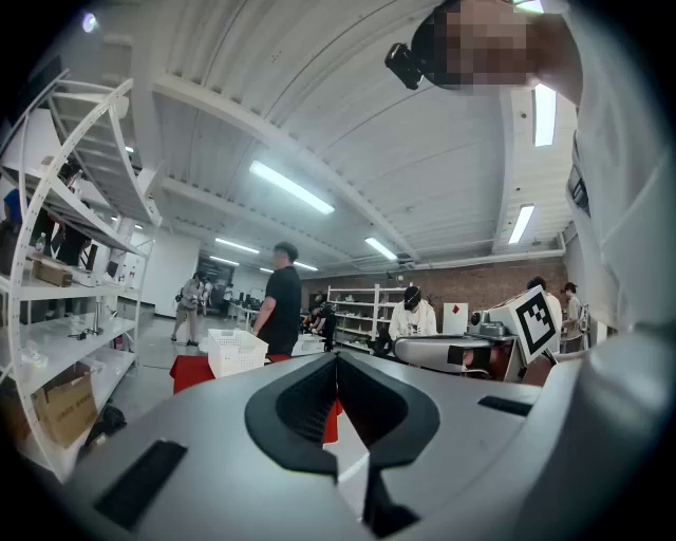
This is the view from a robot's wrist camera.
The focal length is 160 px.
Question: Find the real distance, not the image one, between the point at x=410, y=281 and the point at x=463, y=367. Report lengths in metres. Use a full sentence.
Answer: Measured point to point, the point at x=410, y=281 and the point at x=463, y=367 are 4.80 m apart.

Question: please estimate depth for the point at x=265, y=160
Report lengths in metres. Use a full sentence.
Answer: By my estimate, the point at x=265, y=160 is 1.77 m from the camera.

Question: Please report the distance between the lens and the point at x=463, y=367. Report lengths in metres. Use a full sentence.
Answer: The camera's distance to the point at x=463, y=367 comes out to 0.13 m.

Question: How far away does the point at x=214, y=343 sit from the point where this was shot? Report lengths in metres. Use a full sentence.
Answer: The estimated depth of the point at x=214, y=343 from the camera is 0.66 m.

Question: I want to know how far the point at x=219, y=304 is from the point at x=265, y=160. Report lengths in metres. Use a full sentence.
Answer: The point at x=219, y=304 and the point at x=265, y=160 sit about 6.09 m from each other.

